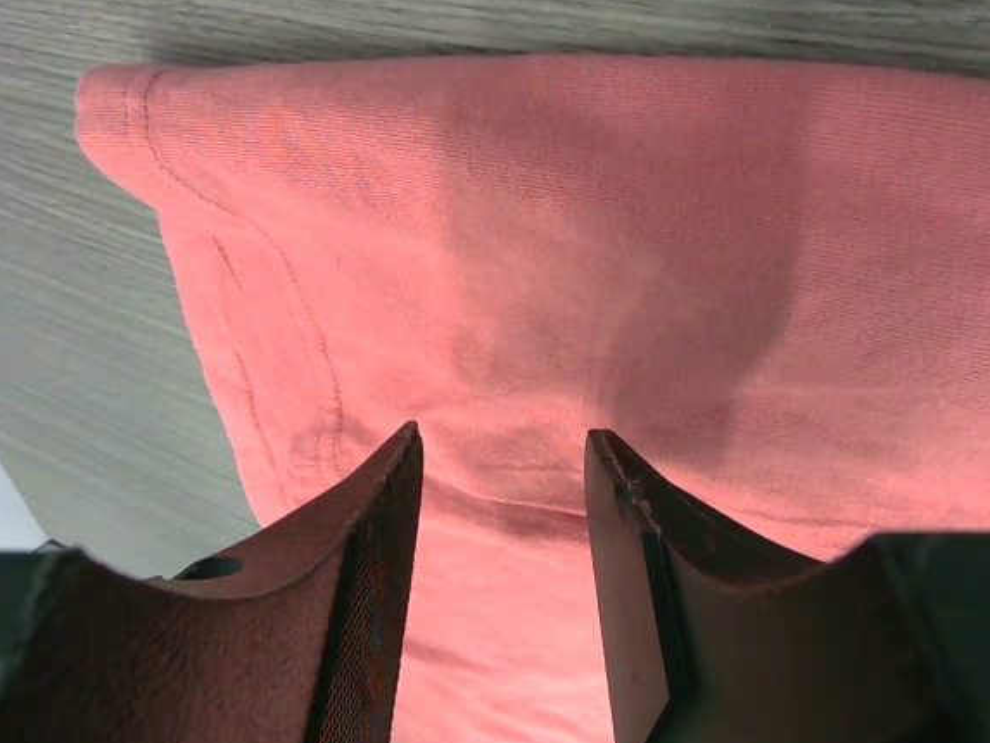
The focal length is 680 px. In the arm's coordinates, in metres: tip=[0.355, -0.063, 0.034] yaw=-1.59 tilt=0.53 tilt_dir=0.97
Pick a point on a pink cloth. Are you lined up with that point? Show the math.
Pink cloth: pixel (792, 275)
Spot straight below the gripper: (535, 404)
Gap right in the picture ≈ 0.048 m
Gap up in the picture ≈ 0.049 m
Picture right, in the arm's axes = (cos(yaw), sin(yaw)) = (cos(-1.59), sin(-1.59)) = (-0.019, -1.000)
Picture up, in the arm's axes = (-sin(yaw), cos(yaw)) = (1.000, -0.019)
Move = gap right × picture right + gap up × picture up = 0.048 × (-0.019, -1.000) + 0.049 × (1.000, -0.019) = (0.048, -0.049) m
Target = tip + move = (0.355, -0.063) + (0.048, -0.049) = (0.403, -0.112) m
Length of the move = √(0.048² + (-0.049)²) = 0.069 m
Lined up (within 0.02 m)? 0.069 ≥ 0.02, so no
